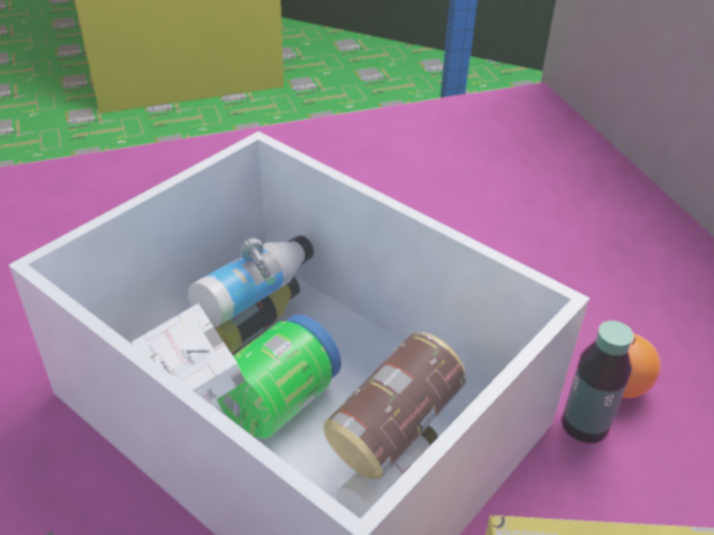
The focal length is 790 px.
The camera is separated from the bolt at x=255, y=255 by 78.3cm.
Between point x=36, y=153 and the can at x=395, y=405, the one more in the foreground is the can at x=395, y=405.
Comparing point x=284, y=332 and point x=246, y=500, the more distant object is point x=284, y=332.
The distance separating the can at x=395, y=405 and the bottle at x=599, y=384 is roughly 19.8cm.
The distance from the camera to point x=425, y=347 is 68.0cm.
The distance between the camera and point x=471, y=518 comes out to 69.3cm.
From the viewpoint of this photo, the bottle at x=599, y=384 is 71.1cm away.
From the camera's viewpoint, the farther of point x=384, y=218 and point x=194, y=487 is point x=384, y=218.
